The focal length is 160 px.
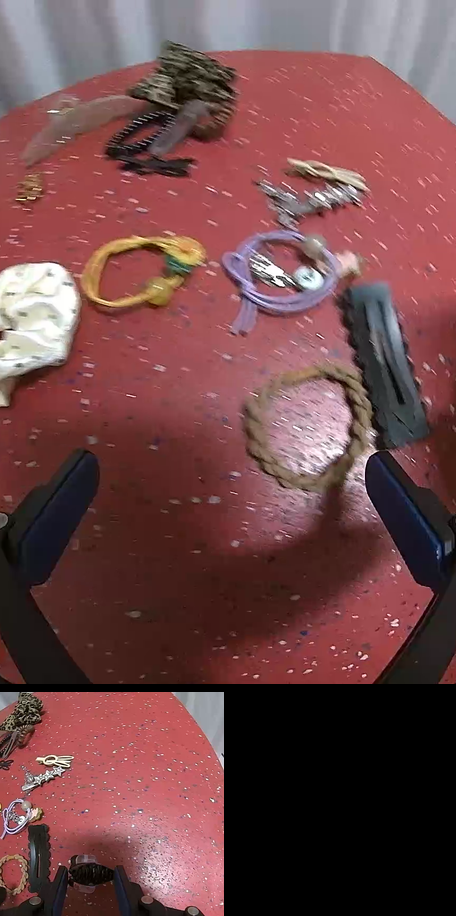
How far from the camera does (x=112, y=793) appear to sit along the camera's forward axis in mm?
185

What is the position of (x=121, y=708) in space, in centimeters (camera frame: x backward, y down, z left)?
(-24.7, -17.2, -2.3)

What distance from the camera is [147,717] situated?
0.759 ft

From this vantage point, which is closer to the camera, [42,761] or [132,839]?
[132,839]

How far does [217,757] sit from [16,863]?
316 mm

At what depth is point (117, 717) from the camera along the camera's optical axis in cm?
23.6

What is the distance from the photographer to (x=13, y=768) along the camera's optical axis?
0.737ft

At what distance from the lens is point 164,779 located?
185 millimetres

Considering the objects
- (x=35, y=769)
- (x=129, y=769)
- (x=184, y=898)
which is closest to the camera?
(x=184, y=898)

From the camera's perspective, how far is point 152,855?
155 millimetres

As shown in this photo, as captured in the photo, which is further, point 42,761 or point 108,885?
point 42,761

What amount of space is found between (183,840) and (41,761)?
0.21 metres

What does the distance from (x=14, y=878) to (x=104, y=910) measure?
0.12 m

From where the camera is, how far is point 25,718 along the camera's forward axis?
24.4 cm

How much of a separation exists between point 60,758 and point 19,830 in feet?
0.37

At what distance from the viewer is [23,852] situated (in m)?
0.17

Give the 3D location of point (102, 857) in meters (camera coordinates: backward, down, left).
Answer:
(-0.158, 0.056, 0.009)

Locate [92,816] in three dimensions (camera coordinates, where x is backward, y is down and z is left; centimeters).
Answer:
(-17.6, 1.4, 2.1)

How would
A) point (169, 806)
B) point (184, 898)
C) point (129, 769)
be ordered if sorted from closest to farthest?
point (184, 898) < point (169, 806) < point (129, 769)

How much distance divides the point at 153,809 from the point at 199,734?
0.516 feet

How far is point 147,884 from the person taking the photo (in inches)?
5.66

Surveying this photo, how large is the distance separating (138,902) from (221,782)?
0.19 m

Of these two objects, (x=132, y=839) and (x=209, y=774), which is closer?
(x=132, y=839)
